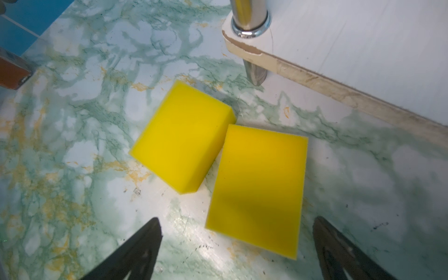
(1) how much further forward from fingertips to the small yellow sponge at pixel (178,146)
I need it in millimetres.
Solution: 64 millimetres along the approach axis.
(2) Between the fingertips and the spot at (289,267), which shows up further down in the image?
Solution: In the image, the spot at (289,267) appears further down.
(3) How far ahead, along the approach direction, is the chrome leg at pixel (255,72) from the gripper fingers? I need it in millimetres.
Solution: Something like 109 millimetres.
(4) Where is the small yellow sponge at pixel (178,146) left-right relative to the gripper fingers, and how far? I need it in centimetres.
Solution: About 5 centimetres left, I think.
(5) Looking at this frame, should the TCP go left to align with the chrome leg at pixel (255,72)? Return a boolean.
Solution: False
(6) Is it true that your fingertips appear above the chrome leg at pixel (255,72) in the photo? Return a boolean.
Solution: False.
